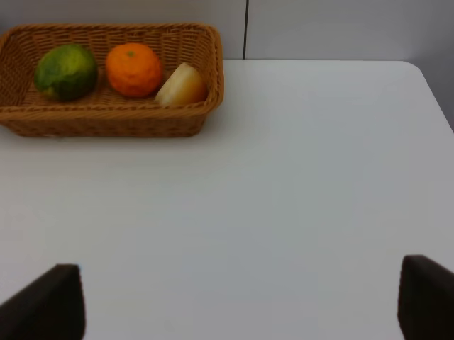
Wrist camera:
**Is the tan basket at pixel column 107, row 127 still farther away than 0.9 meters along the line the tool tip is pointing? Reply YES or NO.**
NO

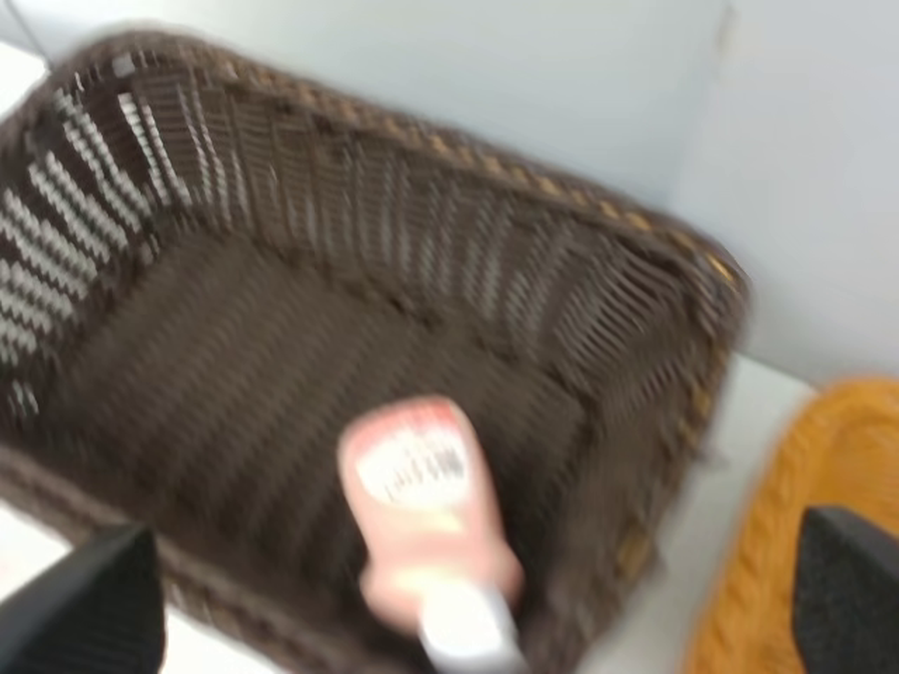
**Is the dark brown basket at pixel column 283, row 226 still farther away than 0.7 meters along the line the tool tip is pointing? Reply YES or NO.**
NO

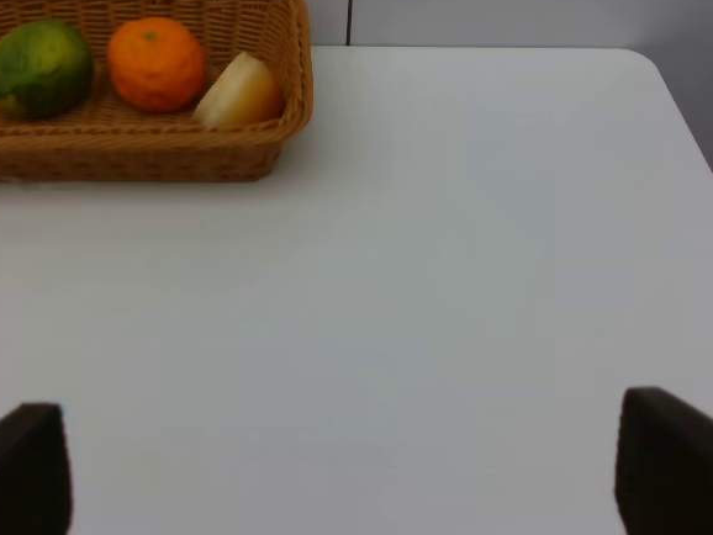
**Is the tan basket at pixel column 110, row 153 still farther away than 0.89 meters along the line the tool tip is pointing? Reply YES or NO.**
NO

